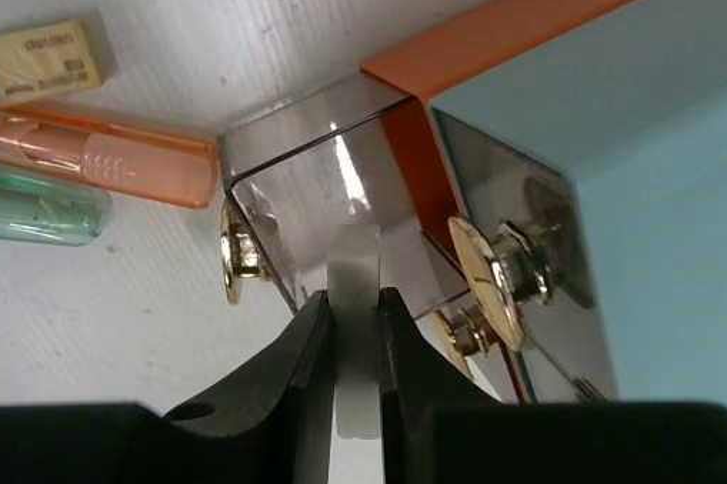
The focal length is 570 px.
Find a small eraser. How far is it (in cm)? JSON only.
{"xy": [44, 56], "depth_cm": 18.5}
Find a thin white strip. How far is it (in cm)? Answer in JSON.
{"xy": [354, 311], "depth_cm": 13.3}
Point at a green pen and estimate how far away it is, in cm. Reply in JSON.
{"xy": [4, 207], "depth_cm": 19.8}
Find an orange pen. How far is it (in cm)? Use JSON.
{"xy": [92, 154], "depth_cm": 20.0}
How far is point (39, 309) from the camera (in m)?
0.228
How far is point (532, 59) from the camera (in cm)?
15.8
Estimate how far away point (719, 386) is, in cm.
14.6
